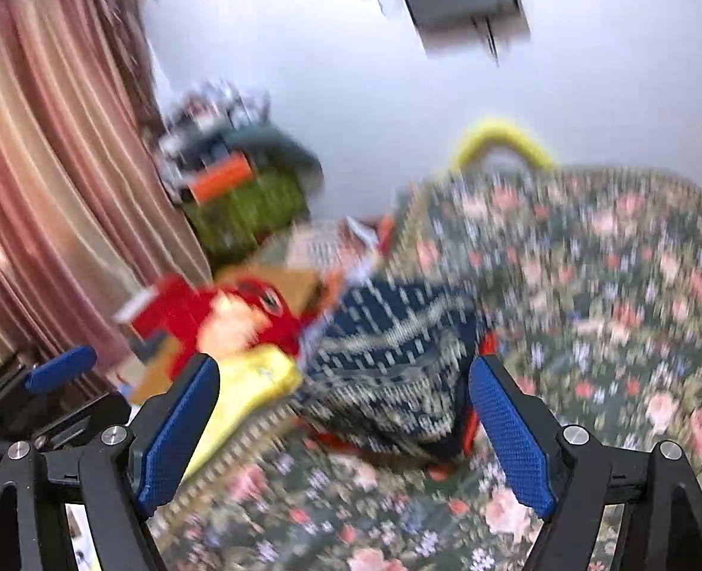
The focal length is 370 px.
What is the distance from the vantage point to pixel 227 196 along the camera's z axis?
1.502m

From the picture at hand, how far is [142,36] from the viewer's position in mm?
1529

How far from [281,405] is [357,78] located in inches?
54.01

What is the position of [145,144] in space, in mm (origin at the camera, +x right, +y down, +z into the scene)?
(-1129, -763, 1685)

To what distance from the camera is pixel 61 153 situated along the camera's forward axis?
50.48 inches

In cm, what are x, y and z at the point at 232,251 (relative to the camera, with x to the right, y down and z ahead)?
(-57.2, -16.1, 171.7)

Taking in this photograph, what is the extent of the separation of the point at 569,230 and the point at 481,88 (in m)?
0.905

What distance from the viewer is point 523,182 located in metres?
0.683

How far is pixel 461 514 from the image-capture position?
12.16 inches

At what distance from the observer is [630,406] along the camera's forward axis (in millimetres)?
301

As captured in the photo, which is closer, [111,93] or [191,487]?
[191,487]

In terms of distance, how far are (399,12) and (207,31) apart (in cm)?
103.7

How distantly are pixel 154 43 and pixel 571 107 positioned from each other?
223.6 cm

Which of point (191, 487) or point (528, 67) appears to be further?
point (528, 67)

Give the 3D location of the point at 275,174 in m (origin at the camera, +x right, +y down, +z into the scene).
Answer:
(-0.364, -0.535, 1.703)

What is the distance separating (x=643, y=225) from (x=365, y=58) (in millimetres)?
1264

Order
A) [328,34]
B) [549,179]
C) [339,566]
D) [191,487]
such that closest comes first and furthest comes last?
[339,566], [191,487], [549,179], [328,34]

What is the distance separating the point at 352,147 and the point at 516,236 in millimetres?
1195

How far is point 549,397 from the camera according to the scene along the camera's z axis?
36.4 centimetres

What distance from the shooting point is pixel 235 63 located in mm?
1551

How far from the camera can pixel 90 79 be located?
130.7 centimetres

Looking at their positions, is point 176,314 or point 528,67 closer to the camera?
point 176,314

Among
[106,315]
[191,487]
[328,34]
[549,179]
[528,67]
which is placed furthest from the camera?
[106,315]
